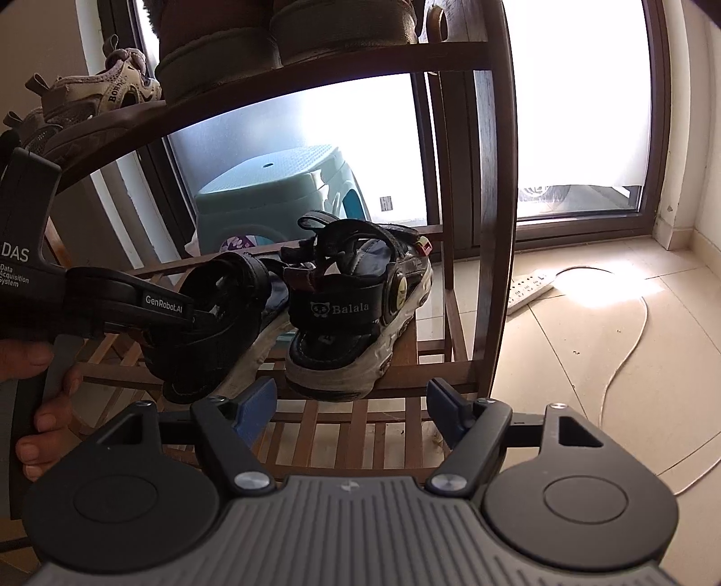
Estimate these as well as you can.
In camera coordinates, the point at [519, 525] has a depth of 42 mm.
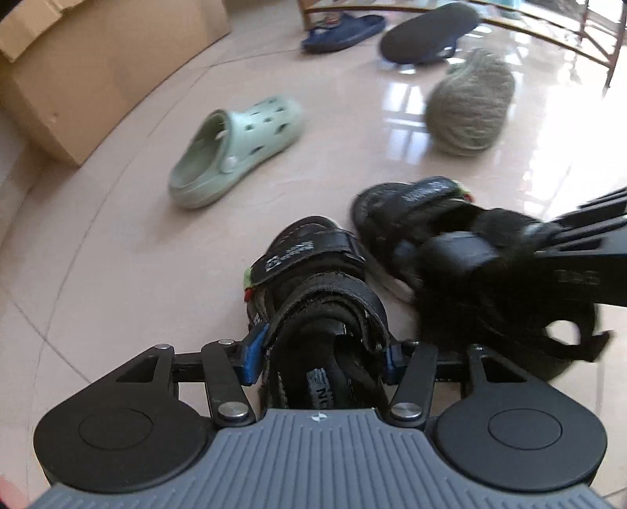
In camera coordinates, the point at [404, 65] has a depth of 339 mm.
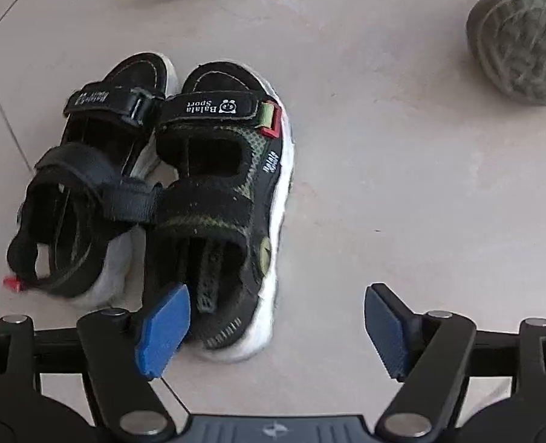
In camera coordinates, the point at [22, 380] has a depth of 65 mm.
